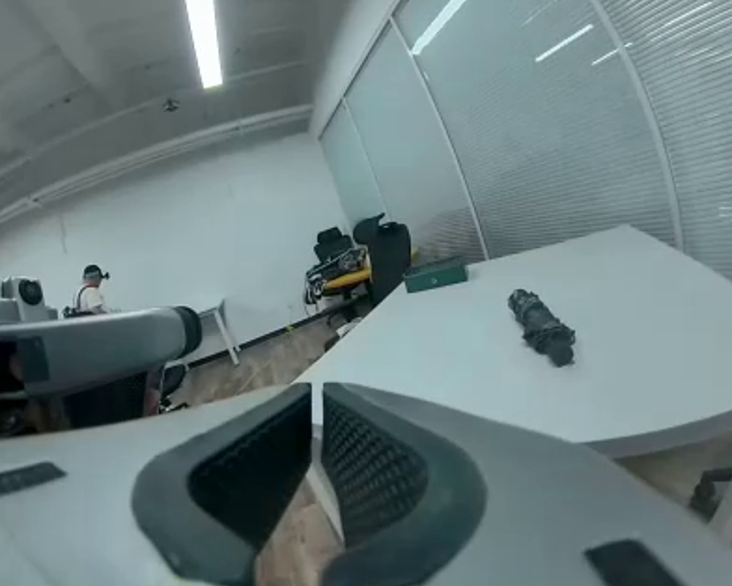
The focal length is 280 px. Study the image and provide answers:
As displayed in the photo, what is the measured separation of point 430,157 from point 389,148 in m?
0.49

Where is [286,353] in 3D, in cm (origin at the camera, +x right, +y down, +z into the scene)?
(-81.0, 65.1, 290.1)

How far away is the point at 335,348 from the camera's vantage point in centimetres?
88.3

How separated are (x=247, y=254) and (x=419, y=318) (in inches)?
112.26

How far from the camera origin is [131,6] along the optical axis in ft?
3.66

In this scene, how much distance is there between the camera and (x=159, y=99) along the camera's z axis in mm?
1828

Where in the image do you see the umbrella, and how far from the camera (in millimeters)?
[544, 325], 495 millimeters

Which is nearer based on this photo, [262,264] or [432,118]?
[432,118]

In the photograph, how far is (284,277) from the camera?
11.205 ft

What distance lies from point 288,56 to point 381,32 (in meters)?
1.93

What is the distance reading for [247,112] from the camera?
299.8cm

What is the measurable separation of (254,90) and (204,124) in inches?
31.64

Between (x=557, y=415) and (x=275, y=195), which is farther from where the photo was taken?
(x=275, y=195)

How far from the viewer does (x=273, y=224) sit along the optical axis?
3.28m

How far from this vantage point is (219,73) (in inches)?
69.32

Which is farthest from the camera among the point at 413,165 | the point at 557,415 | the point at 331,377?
the point at 413,165

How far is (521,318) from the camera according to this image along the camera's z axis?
1.939 ft

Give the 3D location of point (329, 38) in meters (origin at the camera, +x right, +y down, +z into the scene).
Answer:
(-0.268, -2.342, 1.949)
